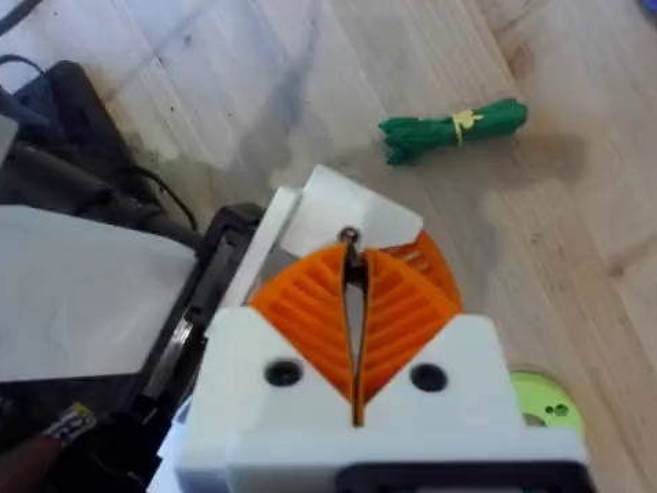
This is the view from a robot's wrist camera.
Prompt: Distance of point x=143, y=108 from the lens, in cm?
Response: 40.6

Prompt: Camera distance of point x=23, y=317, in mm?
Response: 156

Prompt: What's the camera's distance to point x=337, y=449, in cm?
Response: 9.3

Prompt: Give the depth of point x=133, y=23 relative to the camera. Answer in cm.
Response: 39.5

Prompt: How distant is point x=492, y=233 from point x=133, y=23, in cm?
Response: 32.4

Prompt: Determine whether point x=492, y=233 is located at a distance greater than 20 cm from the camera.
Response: Yes

